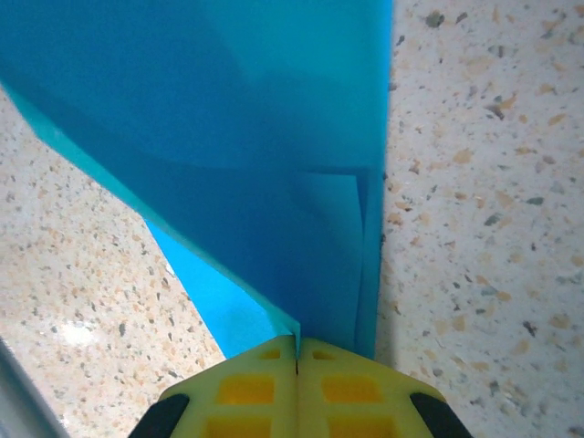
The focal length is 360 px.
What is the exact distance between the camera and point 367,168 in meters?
0.084

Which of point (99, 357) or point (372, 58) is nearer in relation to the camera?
point (372, 58)

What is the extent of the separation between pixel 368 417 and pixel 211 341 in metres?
0.065

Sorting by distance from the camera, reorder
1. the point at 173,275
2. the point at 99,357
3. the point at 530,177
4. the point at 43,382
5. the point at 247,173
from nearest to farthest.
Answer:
the point at 530,177
the point at 247,173
the point at 173,275
the point at 99,357
the point at 43,382

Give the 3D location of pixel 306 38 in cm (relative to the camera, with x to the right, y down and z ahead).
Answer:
(0.3, -4.5, 8.8)

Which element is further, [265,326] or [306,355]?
[265,326]

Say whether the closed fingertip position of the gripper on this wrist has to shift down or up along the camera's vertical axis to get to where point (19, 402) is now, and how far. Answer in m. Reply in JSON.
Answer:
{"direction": "down", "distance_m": 0.054}

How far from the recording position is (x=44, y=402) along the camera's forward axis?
0.531ft

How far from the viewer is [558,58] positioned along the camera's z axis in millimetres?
67

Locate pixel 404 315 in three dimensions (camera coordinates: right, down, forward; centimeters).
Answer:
(2.6, 2.1, 8.2)

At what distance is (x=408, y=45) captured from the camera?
80 mm

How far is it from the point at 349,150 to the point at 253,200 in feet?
0.095

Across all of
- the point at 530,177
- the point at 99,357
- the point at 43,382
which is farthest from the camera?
the point at 43,382

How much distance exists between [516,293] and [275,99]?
7.2cm

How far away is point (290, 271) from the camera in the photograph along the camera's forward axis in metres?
0.091

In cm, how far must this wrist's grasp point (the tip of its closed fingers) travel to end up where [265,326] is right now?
1.3

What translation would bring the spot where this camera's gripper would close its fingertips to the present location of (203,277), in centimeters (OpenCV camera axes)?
(-3.0, -1.7, 1.9)

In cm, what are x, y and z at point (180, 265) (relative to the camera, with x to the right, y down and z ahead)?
(-3.7, 1.4, 11.7)

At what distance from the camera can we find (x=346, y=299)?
8.6 centimetres

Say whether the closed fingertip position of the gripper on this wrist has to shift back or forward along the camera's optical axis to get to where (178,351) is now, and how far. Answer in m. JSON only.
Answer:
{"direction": "forward", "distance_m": 0.025}

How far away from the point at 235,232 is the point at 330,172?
0.031 meters

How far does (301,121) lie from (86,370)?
0.436ft

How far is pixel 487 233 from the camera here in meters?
0.073

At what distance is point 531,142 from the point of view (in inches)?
2.72

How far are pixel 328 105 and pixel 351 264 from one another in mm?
39

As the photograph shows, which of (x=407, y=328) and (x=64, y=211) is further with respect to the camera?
(x=64, y=211)

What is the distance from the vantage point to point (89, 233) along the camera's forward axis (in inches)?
5.55
